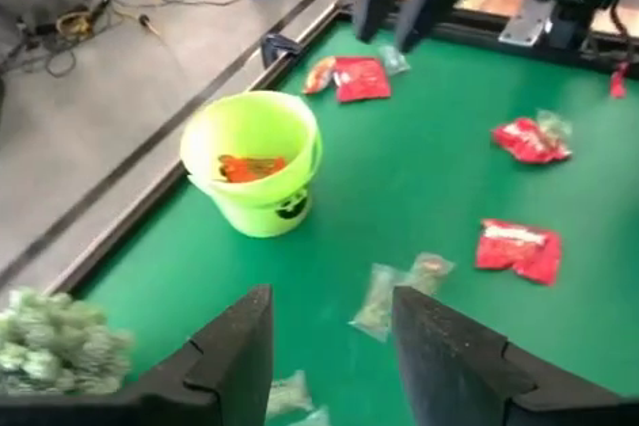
(1) Going 0.27 m along the direction the fingers point: short of the spiky pale-green ball-shaped plant still?
Solution: nope
(2) Going 0.74 m along the direction the fingers point: short of the red candy at (x=521, y=248) still?
Solution: nope
(3) Would the jaws have to travel up or down in the wrist-cam image to be aimed directly at the spiky pale-green ball-shaped plant?
Solution: down
(4) If the gripper were to line up with the spiky pale-green ball-shaped plant, would it shift left or right?
Solution: left
(5) which way to nudge the arm for the red candy at (x=521, y=248), left or right
Solution: right
